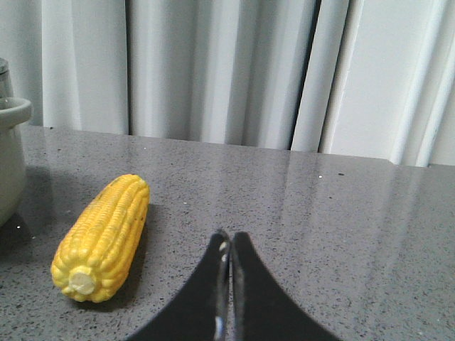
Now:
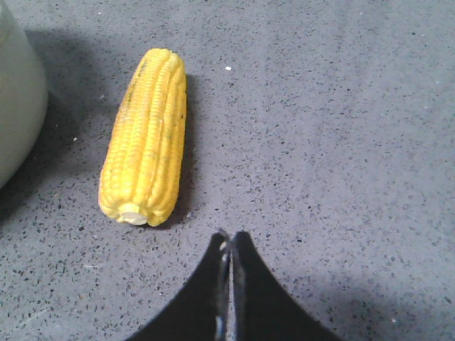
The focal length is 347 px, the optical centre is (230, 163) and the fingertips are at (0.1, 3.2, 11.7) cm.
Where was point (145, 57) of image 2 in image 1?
[118, 177]
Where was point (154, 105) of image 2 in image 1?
[121, 201]
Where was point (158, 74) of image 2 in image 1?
[128, 186]
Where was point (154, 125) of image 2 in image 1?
[119, 212]
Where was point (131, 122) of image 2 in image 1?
[98, 208]
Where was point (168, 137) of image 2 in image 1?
[128, 223]
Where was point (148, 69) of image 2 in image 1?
[120, 182]
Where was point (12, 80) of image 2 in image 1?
[4, 169]
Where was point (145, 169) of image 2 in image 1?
[105, 236]
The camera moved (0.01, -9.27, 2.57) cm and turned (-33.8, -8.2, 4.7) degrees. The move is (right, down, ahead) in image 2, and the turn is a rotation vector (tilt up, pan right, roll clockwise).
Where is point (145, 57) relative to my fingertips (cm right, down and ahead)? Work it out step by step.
In image 1: (118, 177)
Lens distortion: small
Without the rotation = (118, 177) rotated by (33.8, 8.2, -4.7) degrees = (151, -37)
Parallax in y = -37 − 57 = -94 px
Pixels from centre = -37 − 163 = -200 px
Depth = (focal length × move down − pixels from centre × move ahead) / parallax = (347 × (-9.27) − (-200) × 2.57) / (-94) = (-3216.69 − (-514)) / (-94) = -2702.69 / (-94) = 28.8 cm
Right of the camera = (x − centre x) × depth / focal length = (145 − 230) × 28.8 / 347 = -7.1 cm
Down from the camera = (y − centre y) × depth / focal length = (57 − 163) × 28.8 / 347 = -8.8 cm
From the fingertips = (right, down, depth) − fingertips = (-7.1, -8.8, 28.8) − (0.1, 3.2, 11.7) = (-7.2, -12.0, 17.1) cm
Between the fingers? no
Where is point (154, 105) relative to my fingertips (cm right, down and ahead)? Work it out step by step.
In image 1: (121, 201)
Lens distortion: small
Without the rotation = (121, 201) rotated by (33.8, 8.2, -4.7) degrees = (161, -7)
Parallax in y = -7 − 105 = -112 px
Pixels from centre = -7 − 163 = -170 px
Depth = (focal length × move down − pixels from centre × move ahead) / parallax = (347 × (-9.27) − (-170) × 2.57) / (-112) = (-3216.69 − (-436.9)) / (-112) = -2779.79 / (-112) = 24.8 cm
Right of the camera = (x − centre x) × depth / focal length = (154 − 230) × 24.8 / 347 = -5.4 cm
Down from the camera = (y − centre y) × depth / focal length = (105 − 163) × 24.8 / 347 = -4.1 cm
From the fingertips = (right, down, depth) − fingertips = (-5.4, -4.1, 24.8) − (0.1, 3.2, 11.7) = (-5.5, -7.3, 13.1) cm
Between the fingers? no
